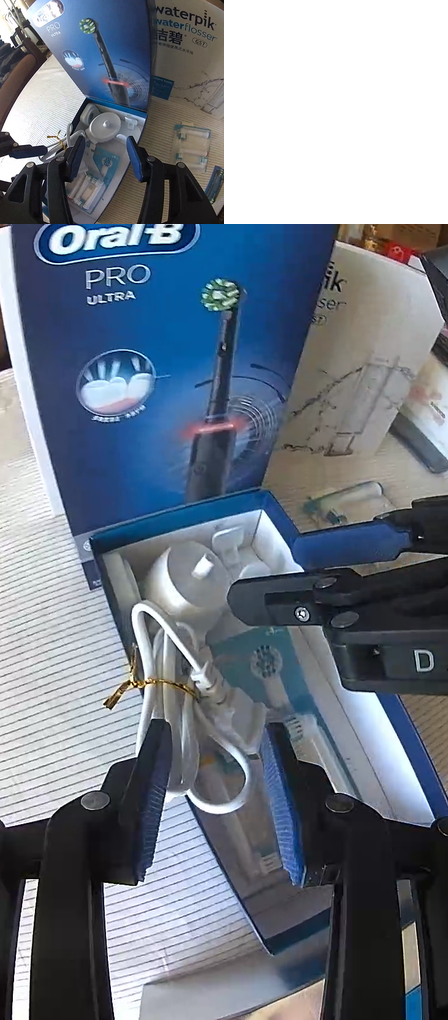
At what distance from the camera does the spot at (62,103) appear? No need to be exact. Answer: around 27 centimeters
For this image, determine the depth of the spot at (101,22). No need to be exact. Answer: around 5 centimeters
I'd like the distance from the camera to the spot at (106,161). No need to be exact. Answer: around 17 centimeters
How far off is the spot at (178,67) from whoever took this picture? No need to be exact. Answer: around 11 centimeters
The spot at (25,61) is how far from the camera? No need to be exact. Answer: around 64 centimeters
